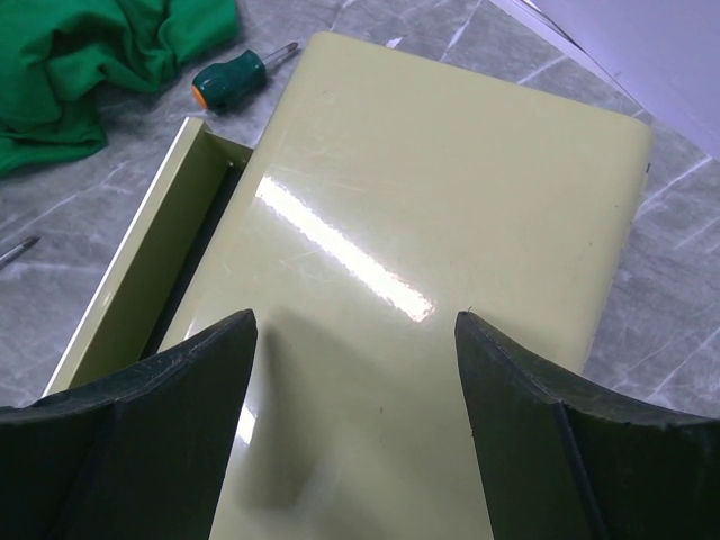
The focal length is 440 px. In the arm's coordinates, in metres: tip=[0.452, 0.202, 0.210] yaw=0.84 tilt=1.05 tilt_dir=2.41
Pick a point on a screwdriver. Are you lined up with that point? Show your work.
Screwdriver: pixel (221, 83)
Where the gripper would land if lowered straight down: (353, 323)
Error right in the image: about -0.115 m
Error up in the image: about 0.195 m
Image right, in the arm's axes = (cos(yaw), sin(yaw)) = (cos(0.84), sin(0.84)) = (0.667, 0.745)
Image up, in the arm's axes = (-sin(yaw), cos(yaw)) = (-0.745, 0.667)
Move = error right * image right + error up * image up = -0.115 * (0.667, 0.745) + 0.195 * (-0.745, 0.667) = (-0.222, 0.044) m
New position = tip + move = (0.452, 0.202) + (-0.222, 0.044) = (0.230, 0.246) m
Length of the move = sqrt((-0.222)^2 + 0.044^2) = 0.226 m
Lined up (within 0.02 m)? 0.226 >= 0.02, so no
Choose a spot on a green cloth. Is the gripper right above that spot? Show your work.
Green cloth: pixel (61, 45)
Where the gripper would land if lowered straight down: (353, 323)
Error right in the image: about -0.213 m
Error up in the image: about 0.197 m
Image right, in the arm's axes = (cos(yaw), sin(yaw)) = (cos(0.84), sin(0.84)) = (0.667, 0.745)
Image up, in the arm's axes = (-sin(yaw), cos(yaw)) = (-0.745, 0.667)
Move = error right * image right + error up * image up = -0.213 * (0.667, 0.745) + 0.197 * (-0.745, 0.667) = (-0.289, -0.027) m
New position = tip + move = (0.452, 0.202) + (-0.289, -0.027) = (0.163, 0.175) m
Length of the move = sqrt((-0.289)^2 + (-0.027)^2) = 0.290 m
Lined up (within 0.02 m)? 0.290 >= 0.02, so no
